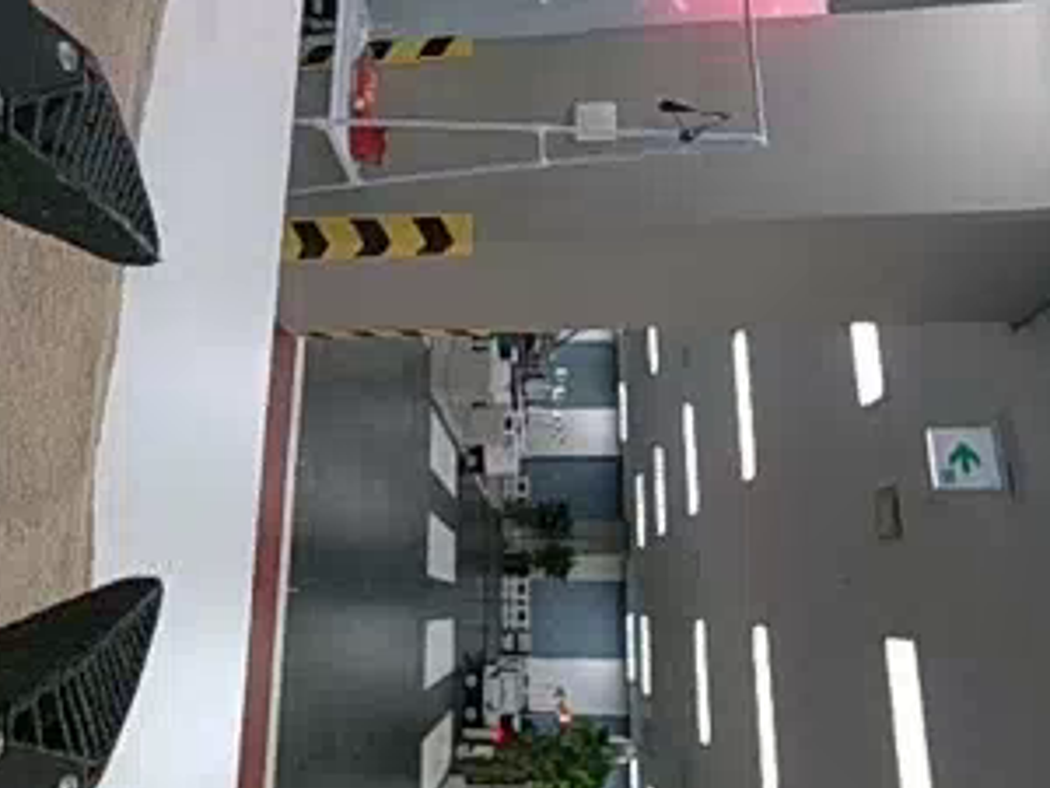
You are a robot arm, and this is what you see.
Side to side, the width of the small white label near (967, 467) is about 0.241 meters.
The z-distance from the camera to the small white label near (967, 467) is 2.733 meters.
